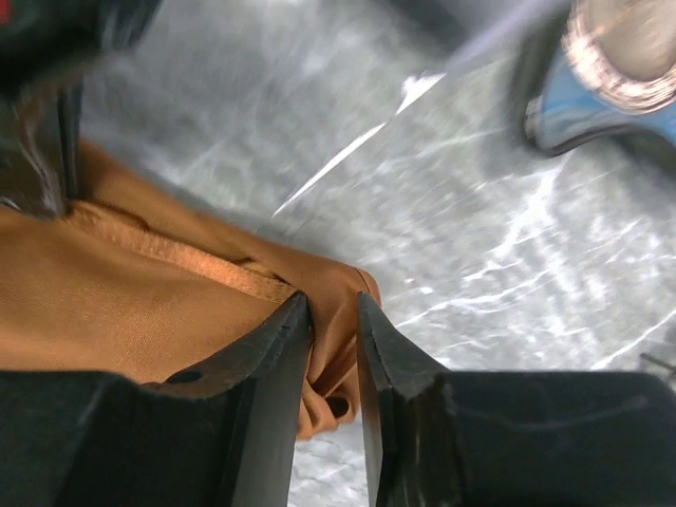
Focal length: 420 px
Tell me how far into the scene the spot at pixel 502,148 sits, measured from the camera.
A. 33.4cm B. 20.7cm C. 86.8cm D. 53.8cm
B
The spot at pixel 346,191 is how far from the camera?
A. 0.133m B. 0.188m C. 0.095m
B
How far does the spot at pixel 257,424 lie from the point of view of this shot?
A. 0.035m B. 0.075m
B
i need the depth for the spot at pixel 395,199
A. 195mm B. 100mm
A
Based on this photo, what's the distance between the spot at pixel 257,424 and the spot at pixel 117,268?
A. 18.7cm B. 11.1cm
B
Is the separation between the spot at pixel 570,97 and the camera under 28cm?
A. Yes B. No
A
